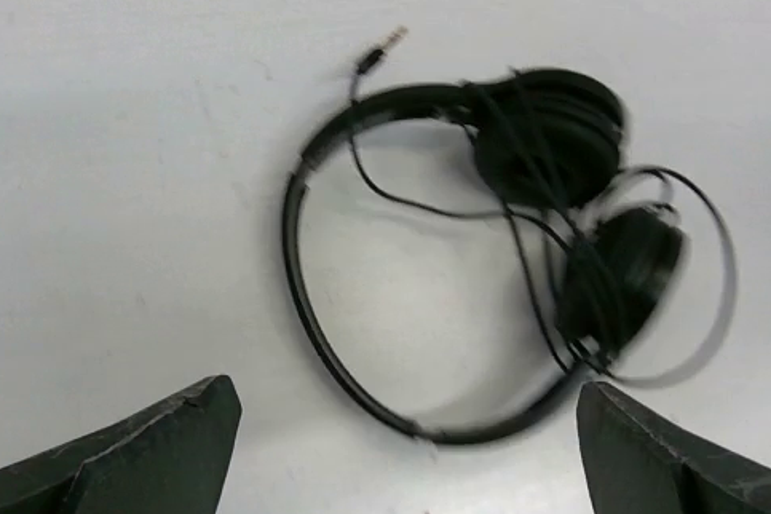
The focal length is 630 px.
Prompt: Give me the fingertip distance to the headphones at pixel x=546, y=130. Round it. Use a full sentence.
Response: The gap between the jaw tips and the headphones is about 17 cm.

